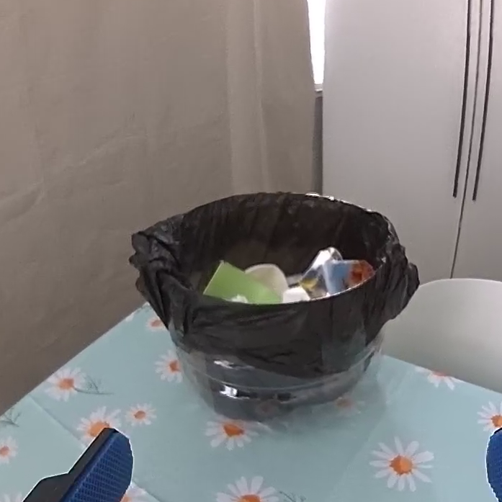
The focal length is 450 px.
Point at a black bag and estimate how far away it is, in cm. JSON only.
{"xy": [318, 337], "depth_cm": 36.3}
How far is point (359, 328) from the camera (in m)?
0.382
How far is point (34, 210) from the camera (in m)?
0.643
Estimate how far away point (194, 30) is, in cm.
80.9
